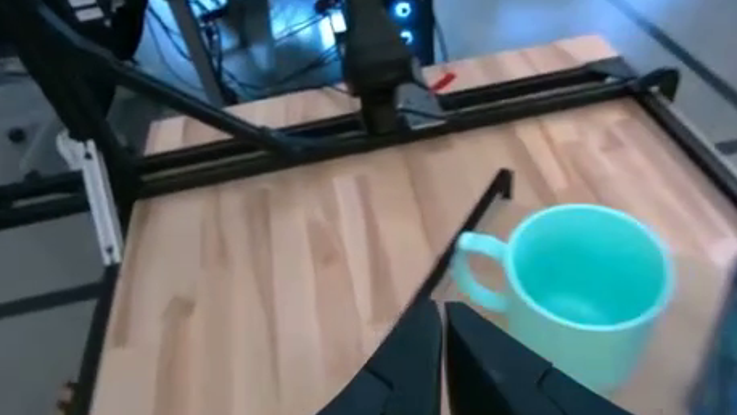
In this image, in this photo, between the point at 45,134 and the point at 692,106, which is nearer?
the point at 692,106

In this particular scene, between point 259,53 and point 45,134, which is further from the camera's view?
point 259,53

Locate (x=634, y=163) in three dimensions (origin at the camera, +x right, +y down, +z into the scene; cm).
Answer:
(34.5, -5.8, 65.8)

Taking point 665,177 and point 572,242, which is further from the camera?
point 665,177

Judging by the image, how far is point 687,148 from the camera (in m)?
0.654

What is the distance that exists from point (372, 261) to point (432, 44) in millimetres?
1830

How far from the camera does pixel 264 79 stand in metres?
2.468

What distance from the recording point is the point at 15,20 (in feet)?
1.848

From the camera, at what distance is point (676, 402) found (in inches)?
17.16

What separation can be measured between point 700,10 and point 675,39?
343mm

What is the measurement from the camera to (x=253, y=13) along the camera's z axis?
2958 millimetres

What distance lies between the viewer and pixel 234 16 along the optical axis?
297.6cm

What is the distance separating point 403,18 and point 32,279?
1.680m

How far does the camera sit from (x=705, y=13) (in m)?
2.582

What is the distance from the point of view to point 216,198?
0.726 m

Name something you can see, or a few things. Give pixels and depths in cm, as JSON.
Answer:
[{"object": "mug", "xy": [584, 293], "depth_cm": 31.5}]

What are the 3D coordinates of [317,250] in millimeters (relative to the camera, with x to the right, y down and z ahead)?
(-59, 51, 631)

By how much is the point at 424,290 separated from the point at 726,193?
1.257 ft
